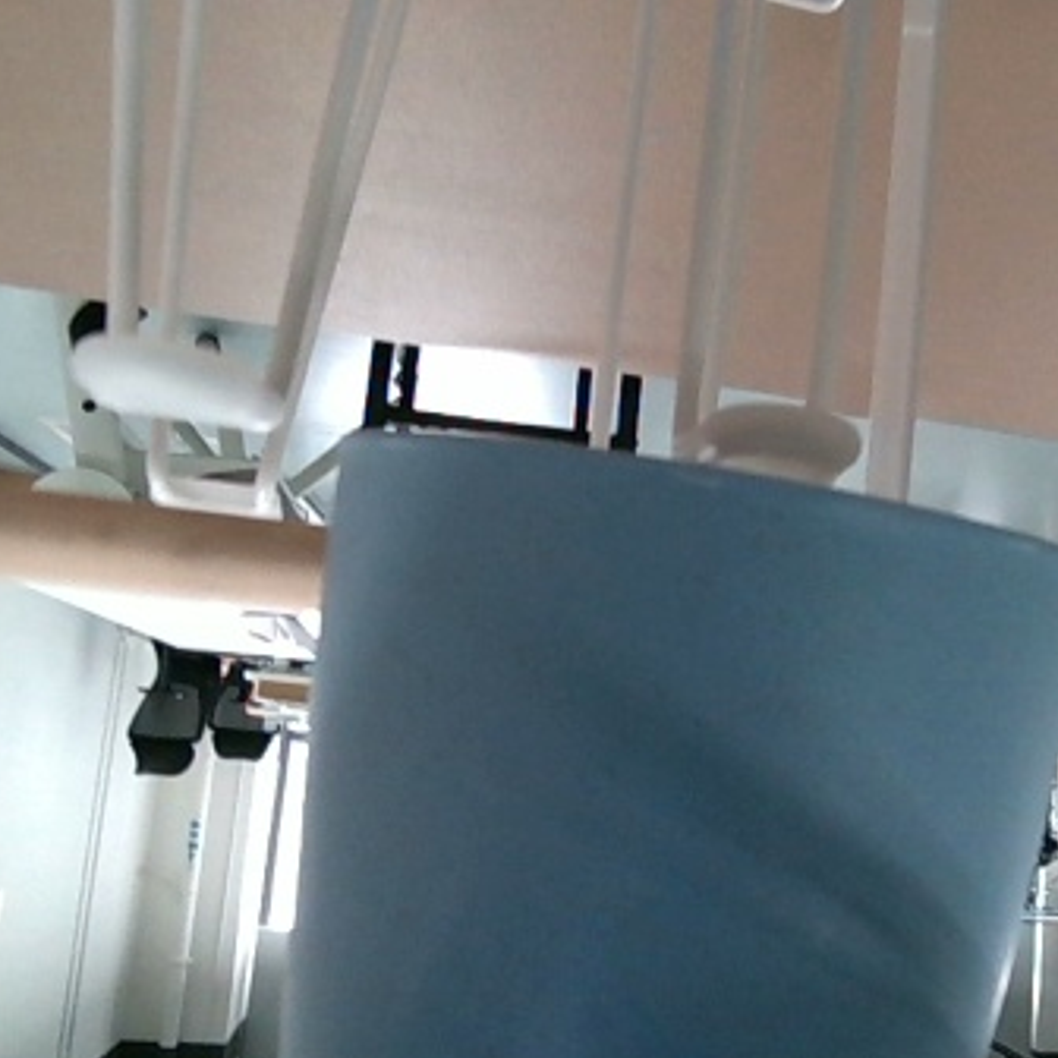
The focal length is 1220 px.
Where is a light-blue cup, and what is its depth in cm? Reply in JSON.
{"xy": [659, 917], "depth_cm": 9.3}
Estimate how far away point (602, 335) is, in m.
0.494
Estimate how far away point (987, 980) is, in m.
0.110
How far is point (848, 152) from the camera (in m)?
0.338
